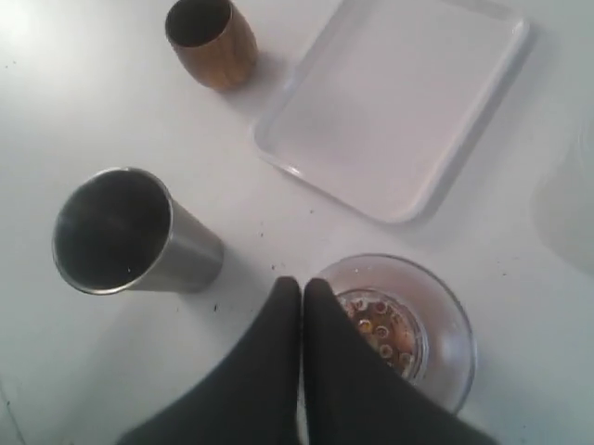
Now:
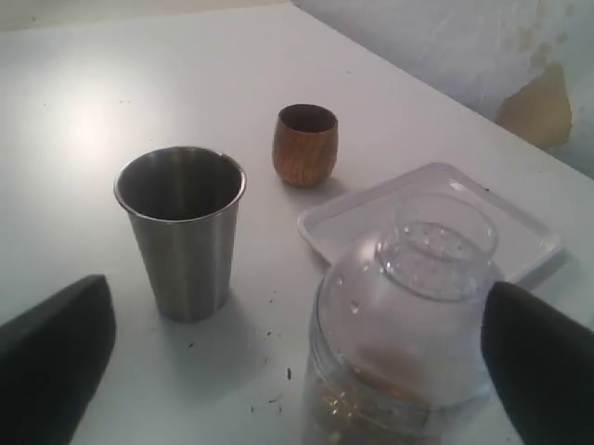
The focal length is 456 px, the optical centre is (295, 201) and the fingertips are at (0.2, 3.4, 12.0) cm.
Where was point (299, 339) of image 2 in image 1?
[303, 258]
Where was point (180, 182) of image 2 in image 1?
[111, 217]
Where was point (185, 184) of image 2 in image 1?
[118, 215]
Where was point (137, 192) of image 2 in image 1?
[90, 261]
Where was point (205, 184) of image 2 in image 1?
[135, 200]
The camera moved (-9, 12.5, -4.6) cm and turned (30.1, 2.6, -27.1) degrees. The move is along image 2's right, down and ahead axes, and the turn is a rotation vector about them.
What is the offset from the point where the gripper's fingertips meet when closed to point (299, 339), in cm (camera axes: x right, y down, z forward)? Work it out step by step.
Same point in image 1: (303, 258)
Lens distortion: small
Without the rotation = (303, 258) rotated by (-30.1, -2.6, 27.1) degrees = (183, 527)
Parallax in y = 527 - 339 = 188 px
Pixels from centre = 527 - 201 = 326 px
Depth = (focal length * move down - pixels from centre * move ahead) / parallax = (456 * 12.5 - 326 * (-4.6)) / 188 = (5700 - (-1499.6)) / 188 = 7199.6 / 188 = 38.3 cm
Right of the camera = (x - centre x) * depth / focal length = (299 - 295) * 38.3 / 456 = 0.3 cm
Down from the camera = (y - centre y) * depth / focal length = (339 - 201) * 38.3 / 456 = 11.6 cm
From the fingertips = (right, down, depth) - fingertips = (0.3, 11.6, 38.3) - (0.2, 3.4, 12.0) = (0.1, 8.2, 26.3) cm
Between the fingers? no
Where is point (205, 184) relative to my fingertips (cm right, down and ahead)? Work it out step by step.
Same point in image 1: (135, 200)
Lens distortion: small
Without the rotation = (135, 200) rotated by (-30.1, -2.6, 27.1) degrees = (54, 361)
Parallax in y = 361 - 184 = 177 px
Pixels from centre = 361 - 201 = 160 px
Depth = (focal length * move down - pixels from centre * move ahead) / parallax = (456 * 12.5 - 160 * (-4.6)) / 177 = (5700 - (-736)) / 177 = 6436 / 177 = 36.4 cm
Right of the camera = (x - centre x) * depth / focal length = (205 - 295) * 36.4 / 456 = -7.2 cm
Down from the camera = (y - centre y) * depth / focal length = (184 - 201) * 36.4 / 456 = -1.4 cm
From the fingertips = (right, down, depth) - fingertips = (-7.2, -1.4, 36.4) - (0.2, 3.4, 12.0) = (-7.4, -4.8, 24.4) cm
Between the fingers? no
